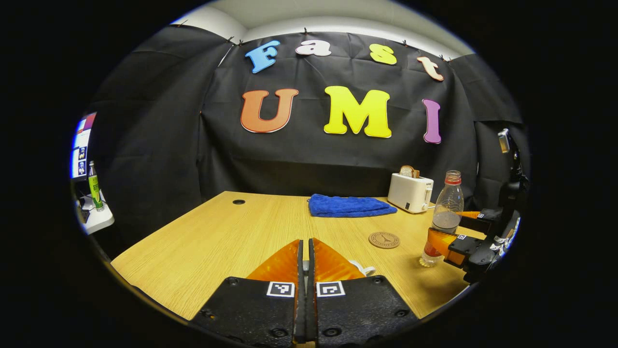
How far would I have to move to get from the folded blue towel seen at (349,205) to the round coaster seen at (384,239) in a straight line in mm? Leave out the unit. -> 222
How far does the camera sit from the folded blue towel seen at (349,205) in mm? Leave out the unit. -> 547
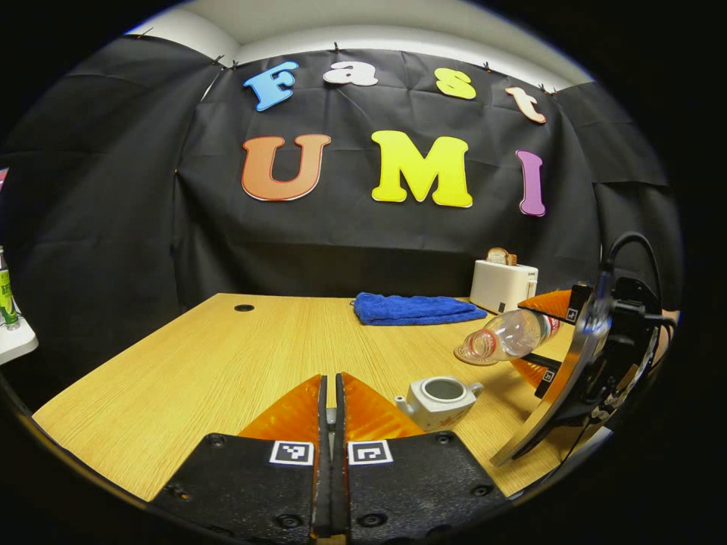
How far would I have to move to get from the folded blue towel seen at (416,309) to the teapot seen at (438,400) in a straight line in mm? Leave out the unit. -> 391
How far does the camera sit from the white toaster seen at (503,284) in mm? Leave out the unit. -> 575
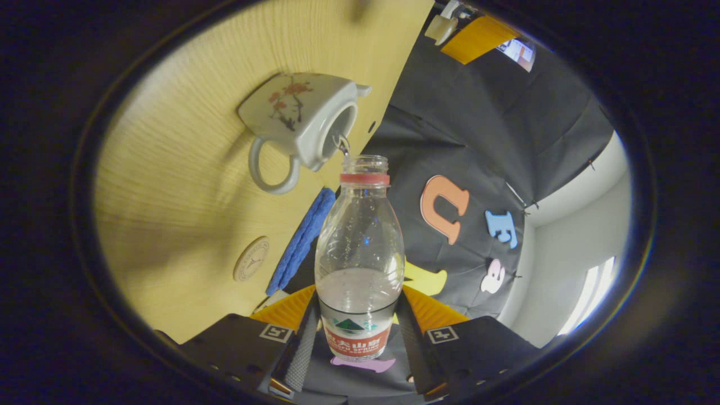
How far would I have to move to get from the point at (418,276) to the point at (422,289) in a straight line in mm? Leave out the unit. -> 77
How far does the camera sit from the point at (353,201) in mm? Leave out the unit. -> 115
